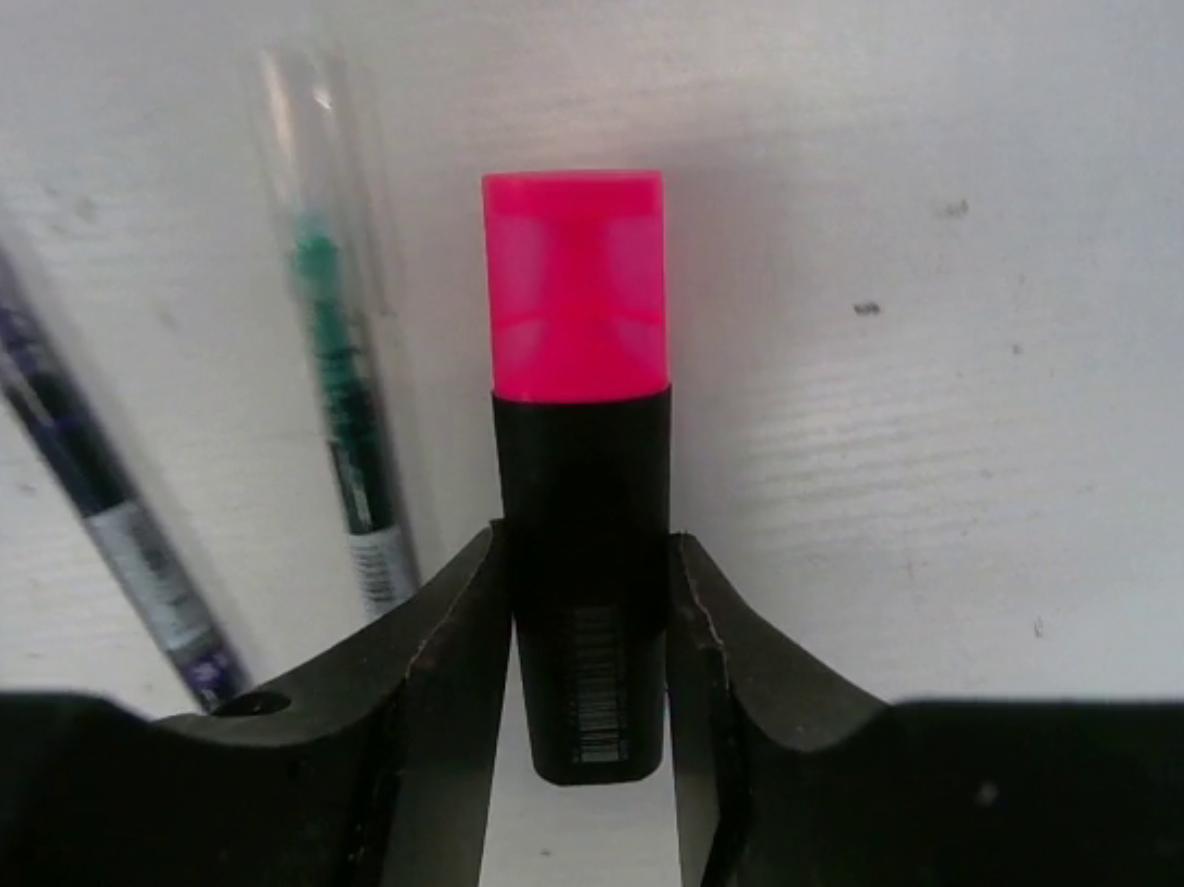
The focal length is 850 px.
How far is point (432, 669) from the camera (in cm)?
8.7
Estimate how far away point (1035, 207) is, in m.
0.14
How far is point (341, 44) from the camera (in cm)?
14.0
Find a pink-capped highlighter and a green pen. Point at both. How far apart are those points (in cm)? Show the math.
Pink-capped highlighter: at (575, 239), depth ~ 12.0 cm
Green pen: at (306, 133), depth ~ 14.5 cm
Difference across the image ~ 5.4 cm
Depth difference = 14.5 - 12.0 = 2.5 cm
Total distance = sqrt(difference across the image**2 + depth difference**2) = sqrt(5.4**2 + 2.5**2) = 6.0 cm
